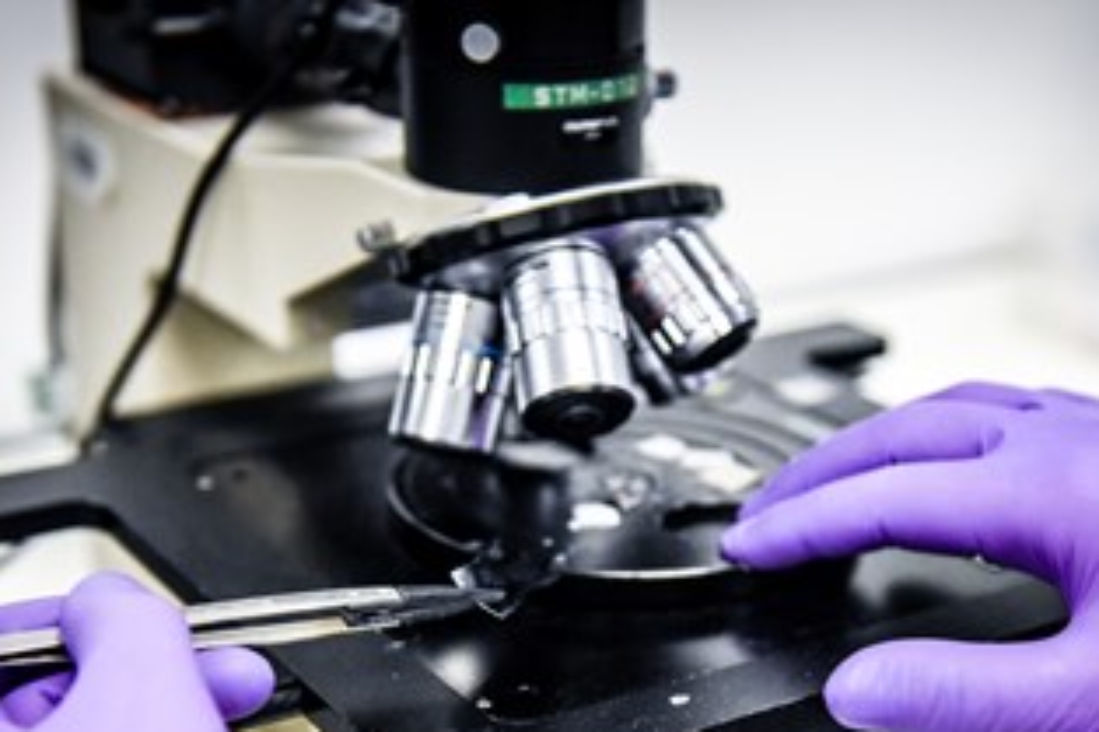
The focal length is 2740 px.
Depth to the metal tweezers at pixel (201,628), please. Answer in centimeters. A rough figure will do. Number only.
48
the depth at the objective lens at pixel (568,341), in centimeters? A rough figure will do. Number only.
47
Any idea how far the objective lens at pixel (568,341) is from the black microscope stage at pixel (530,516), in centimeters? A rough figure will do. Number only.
7
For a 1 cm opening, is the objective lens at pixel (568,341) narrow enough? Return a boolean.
false
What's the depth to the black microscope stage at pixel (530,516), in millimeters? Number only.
539
